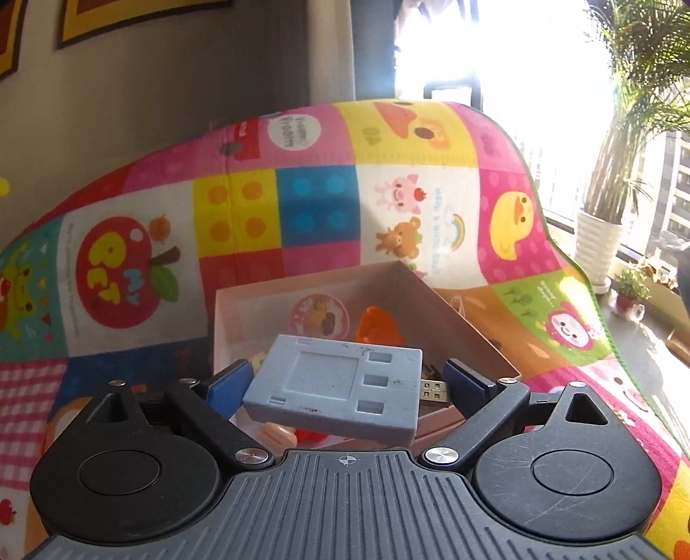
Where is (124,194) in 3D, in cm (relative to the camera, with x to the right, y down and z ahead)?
(-27.0, -11.1, 31.6)

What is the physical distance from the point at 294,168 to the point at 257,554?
1.252 ft

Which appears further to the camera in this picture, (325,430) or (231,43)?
(231,43)

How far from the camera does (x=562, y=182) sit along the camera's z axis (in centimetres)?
169.0

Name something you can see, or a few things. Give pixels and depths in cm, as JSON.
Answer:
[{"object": "colourful play mat", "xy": [311, 216], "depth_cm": 37.5}, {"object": "orange toy", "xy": [377, 328], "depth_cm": 30.7}, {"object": "pink cardboard box", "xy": [453, 319], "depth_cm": 25.9}, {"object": "round sticker toy", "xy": [319, 317], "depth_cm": 28.9}]

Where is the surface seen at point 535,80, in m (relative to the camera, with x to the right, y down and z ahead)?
(1.345, -1.449, 1.642)

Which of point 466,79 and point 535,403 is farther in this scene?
point 466,79

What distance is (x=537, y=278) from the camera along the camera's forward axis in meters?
0.487

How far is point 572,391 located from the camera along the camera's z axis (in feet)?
0.249

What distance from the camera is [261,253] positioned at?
36.4 cm

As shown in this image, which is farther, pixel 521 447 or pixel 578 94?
pixel 578 94

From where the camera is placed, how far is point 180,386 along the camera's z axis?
90mm

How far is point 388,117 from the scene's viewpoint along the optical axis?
1.371 feet

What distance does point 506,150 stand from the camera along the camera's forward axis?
461mm

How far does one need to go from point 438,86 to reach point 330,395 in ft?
10.137

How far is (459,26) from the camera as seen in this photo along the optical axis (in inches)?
69.31

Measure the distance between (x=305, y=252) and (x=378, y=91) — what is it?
737 millimetres

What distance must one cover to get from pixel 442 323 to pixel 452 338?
1.9 cm
